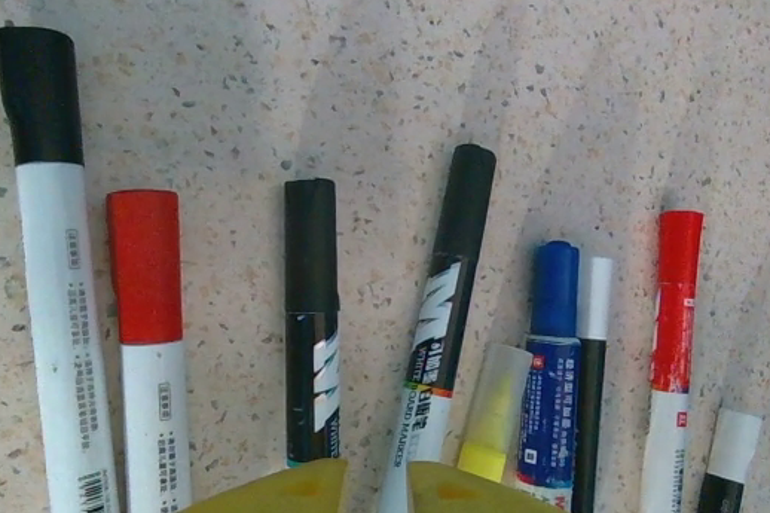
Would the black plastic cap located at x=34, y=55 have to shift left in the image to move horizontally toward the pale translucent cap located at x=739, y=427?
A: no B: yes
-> A
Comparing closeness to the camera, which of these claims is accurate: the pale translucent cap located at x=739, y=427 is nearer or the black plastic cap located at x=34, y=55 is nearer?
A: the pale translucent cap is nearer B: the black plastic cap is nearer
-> B
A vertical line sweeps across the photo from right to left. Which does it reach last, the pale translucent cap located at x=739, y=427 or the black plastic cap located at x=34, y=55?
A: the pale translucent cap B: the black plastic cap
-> B
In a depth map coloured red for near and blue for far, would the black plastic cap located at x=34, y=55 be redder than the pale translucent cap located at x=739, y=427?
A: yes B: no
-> A
